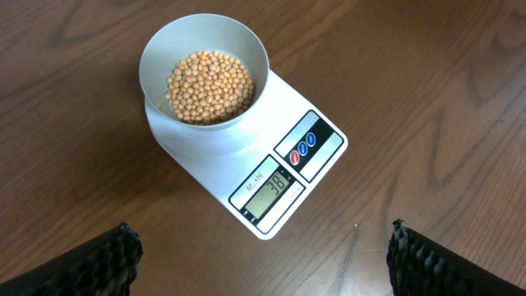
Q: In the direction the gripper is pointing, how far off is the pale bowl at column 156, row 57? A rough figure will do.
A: 20 cm.
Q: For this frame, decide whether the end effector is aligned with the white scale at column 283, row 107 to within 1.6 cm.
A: No.
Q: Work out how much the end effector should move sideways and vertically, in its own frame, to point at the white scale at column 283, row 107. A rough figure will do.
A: 2 cm to the right, then 2 cm down.
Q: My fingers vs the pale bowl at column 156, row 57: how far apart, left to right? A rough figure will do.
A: 11 cm to the left.
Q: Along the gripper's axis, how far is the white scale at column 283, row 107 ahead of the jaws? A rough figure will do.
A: 23 cm.
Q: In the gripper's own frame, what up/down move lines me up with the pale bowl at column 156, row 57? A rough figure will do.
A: 4 cm up.
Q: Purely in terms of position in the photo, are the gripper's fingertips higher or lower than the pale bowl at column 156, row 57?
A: Lower.
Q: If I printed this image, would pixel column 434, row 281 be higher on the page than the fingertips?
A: No.
